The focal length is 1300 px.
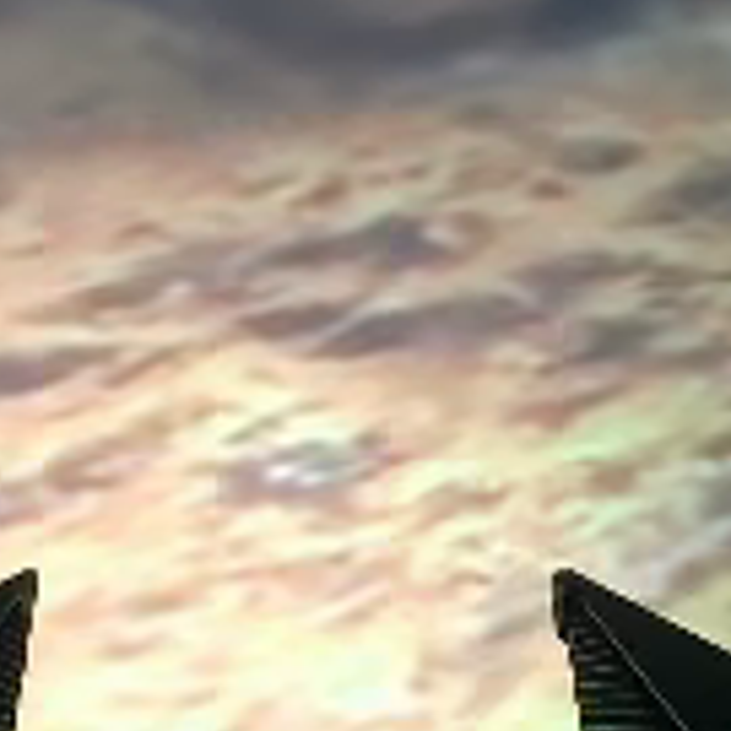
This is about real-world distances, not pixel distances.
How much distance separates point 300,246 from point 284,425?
0.194 feet

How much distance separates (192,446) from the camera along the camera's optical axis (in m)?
0.40

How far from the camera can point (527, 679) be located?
0.40 meters

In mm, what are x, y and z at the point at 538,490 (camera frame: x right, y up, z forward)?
(54, -39, 415)

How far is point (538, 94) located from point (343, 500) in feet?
0.52

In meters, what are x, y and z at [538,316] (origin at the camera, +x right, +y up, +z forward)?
(0.056, 0.016, 0.429)

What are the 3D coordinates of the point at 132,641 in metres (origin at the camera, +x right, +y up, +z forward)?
(-0.068, -0.081, 0.377)

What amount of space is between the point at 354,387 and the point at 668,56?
16.8 cm

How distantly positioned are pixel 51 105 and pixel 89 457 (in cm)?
11.6

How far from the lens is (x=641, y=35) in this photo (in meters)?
0.47

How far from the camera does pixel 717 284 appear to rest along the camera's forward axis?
1.464 ft

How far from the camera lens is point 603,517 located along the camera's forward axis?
1.368 feet

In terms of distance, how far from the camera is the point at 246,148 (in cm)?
42.3

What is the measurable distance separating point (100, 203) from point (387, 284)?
0.312ft

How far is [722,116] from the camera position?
1.522ft

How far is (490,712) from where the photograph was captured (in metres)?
0.39

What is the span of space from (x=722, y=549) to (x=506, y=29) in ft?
0.63

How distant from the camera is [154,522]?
38.7cm
